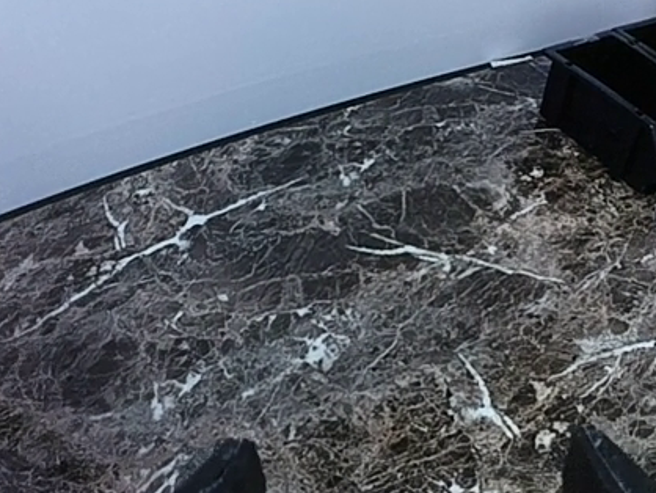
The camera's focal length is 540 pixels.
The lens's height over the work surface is 33 centimeters.
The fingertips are 22 centimeters off the work surface.
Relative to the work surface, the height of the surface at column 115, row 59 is 10 centimeters.
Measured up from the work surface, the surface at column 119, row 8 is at 15 centimeters.
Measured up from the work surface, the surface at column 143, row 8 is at 14 centimeters.
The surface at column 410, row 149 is 0 centimeters above the work surface.
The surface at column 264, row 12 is 11 centimeters above the work surface.
